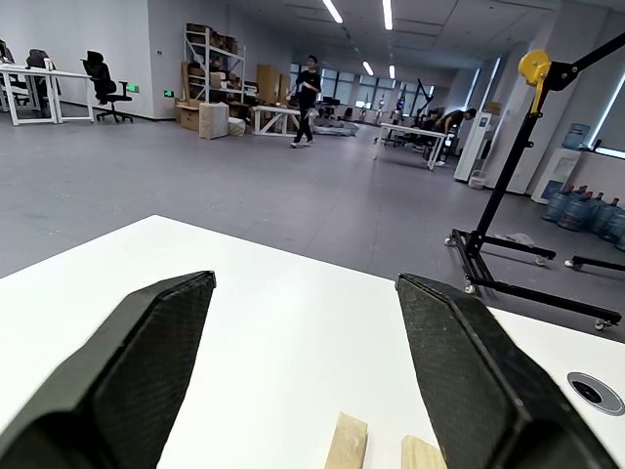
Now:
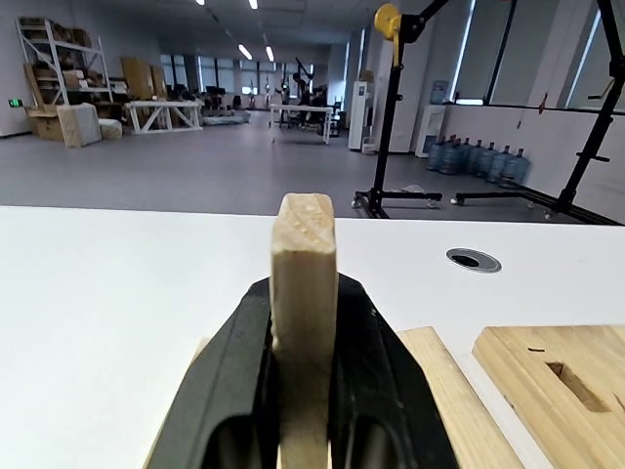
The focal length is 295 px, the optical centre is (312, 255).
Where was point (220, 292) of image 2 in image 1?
[345, 363]
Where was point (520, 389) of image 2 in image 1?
out of view
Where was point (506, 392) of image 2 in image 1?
out of view
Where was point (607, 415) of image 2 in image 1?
out of view
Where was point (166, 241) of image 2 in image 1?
[300, 292]
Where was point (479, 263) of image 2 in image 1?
[602, 399]
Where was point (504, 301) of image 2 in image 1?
[620, 456]
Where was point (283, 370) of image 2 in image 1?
out of view
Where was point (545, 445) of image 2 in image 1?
out of view
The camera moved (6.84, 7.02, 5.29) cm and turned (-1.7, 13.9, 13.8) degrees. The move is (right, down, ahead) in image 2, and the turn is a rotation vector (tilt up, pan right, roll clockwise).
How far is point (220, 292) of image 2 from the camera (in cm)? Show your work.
Match in image 1: (345, 363)
Lens distortion: small
Corrected for the turn = (345, 363) rotated by (1.7, -13.9, -13.8) degrees = (297, 350)
Shift in x = 297 − 220 = 77 px
Pixels from centre = 297 − 312 = -15 px
Depth = (focal length × move right − pixels from centre × move ahead) ÷ shift = (295 × 6.84 − (-15) × 5.29) ÷ 77 = (2017.8 − (-79.35)) ÷ 77 = 2097.15 ÷ 77 = 27.2 cm
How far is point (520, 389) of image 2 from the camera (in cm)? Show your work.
Match in image 1: out of view, so can't triangulate
Estimated depth ≈ 17.5 cm
